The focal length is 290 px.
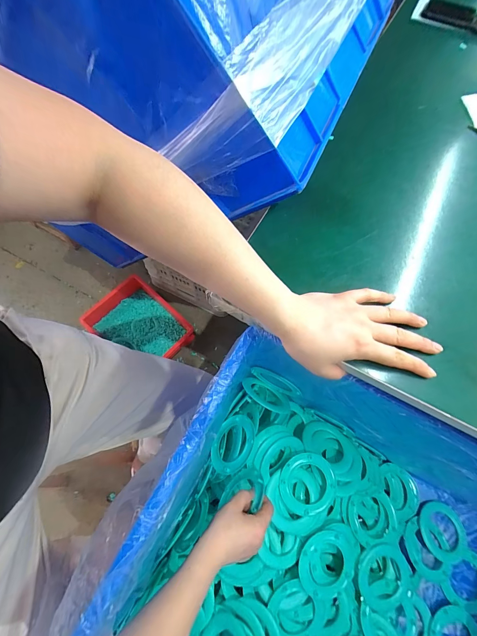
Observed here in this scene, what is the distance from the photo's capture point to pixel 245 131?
0.31 m

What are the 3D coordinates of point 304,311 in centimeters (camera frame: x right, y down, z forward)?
(6.8, -0.7, 29.7)

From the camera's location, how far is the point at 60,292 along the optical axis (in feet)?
3.78

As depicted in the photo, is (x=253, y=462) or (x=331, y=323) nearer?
(x=331, y=323)

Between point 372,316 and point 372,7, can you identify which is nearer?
point 372,316

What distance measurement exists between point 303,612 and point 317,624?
61 mm

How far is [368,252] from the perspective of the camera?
1.220ft

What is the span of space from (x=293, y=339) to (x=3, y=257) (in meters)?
1.39

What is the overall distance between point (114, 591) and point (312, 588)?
391mm

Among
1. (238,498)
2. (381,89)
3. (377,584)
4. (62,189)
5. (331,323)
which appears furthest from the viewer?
(377,584)

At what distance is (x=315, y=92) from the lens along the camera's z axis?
1.180 feet

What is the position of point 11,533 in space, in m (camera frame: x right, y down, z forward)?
(-0.305, 0.290, 0.383)

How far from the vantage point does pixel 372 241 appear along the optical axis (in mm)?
380

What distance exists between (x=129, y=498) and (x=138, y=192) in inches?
12.65

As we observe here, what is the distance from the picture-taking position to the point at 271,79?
0.30 metres

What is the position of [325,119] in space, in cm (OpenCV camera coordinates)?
(11.7, -26.6, 38.2)

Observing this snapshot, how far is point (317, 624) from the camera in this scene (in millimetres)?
524

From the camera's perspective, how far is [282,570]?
0.52 metres

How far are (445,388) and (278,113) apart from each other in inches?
13.70

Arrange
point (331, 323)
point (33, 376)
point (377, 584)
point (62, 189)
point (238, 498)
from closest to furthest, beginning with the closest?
point (62, 189) → point (331, 323) → point (33, 376) → point (238, 498) → point (377, 584)

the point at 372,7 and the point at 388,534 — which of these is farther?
the point at 388,534

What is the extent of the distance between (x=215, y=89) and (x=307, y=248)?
199mm

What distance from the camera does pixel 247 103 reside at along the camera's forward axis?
0.29m
